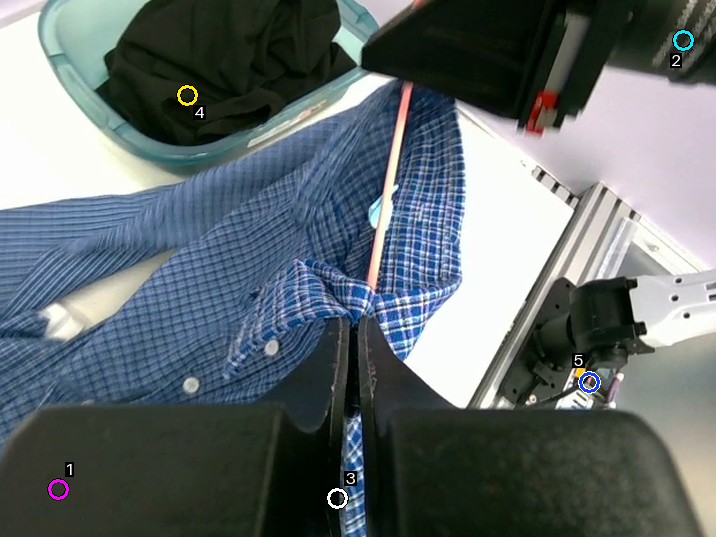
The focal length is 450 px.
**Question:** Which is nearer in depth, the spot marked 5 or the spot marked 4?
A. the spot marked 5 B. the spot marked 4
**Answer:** B

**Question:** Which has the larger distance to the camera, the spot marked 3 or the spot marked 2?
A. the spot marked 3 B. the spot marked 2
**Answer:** B

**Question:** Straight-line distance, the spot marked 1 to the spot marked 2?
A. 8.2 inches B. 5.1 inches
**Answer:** A

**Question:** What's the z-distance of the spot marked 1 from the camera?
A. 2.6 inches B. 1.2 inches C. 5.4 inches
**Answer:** B

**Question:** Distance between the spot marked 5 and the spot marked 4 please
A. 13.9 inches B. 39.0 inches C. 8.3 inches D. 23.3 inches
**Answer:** D

